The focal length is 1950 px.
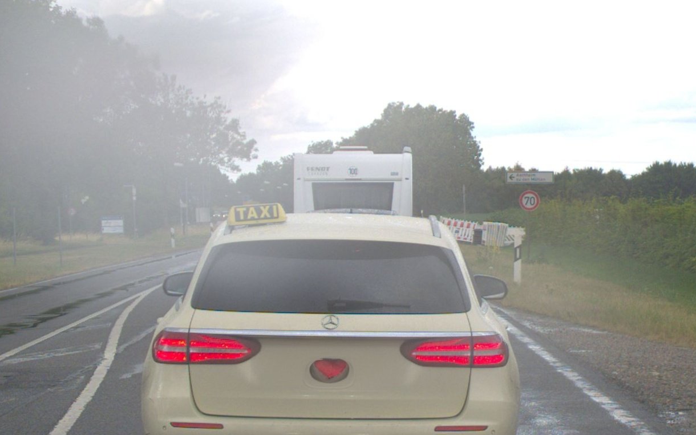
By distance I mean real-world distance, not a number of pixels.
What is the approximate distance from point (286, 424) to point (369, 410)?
37 cm

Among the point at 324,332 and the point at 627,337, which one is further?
the point at 627,337

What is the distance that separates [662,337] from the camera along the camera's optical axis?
23.2 m

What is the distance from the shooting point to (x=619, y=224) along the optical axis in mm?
60182

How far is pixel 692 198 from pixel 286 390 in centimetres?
4001

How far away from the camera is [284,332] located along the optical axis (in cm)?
869

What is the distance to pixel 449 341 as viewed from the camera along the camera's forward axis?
8.68 meters

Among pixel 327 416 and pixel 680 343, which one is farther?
pixel 680 343

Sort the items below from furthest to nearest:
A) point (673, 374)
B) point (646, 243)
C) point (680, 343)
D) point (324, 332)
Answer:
point (646, 243)
point (680, 343)
point (673, 374)
point (324, 332)

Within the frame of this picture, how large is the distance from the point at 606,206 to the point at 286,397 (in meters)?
56.5

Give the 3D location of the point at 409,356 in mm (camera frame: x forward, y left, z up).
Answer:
(8691, -272, -612)

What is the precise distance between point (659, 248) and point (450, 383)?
44088mm

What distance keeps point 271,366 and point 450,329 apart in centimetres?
81

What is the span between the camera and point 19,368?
1861 cm

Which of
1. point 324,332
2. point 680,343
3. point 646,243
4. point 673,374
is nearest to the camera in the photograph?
point 324,332

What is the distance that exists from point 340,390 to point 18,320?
63.0ft

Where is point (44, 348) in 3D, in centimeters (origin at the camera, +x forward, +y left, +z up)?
(2097, 326, -140)

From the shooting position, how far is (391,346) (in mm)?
8667

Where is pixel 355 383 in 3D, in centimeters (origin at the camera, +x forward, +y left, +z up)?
(869, -3, -74)

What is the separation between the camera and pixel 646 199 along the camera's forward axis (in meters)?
54.0

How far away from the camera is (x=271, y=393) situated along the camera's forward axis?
864 centimetres

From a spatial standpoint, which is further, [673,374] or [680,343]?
[680,343]

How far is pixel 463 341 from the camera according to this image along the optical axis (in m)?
8.68
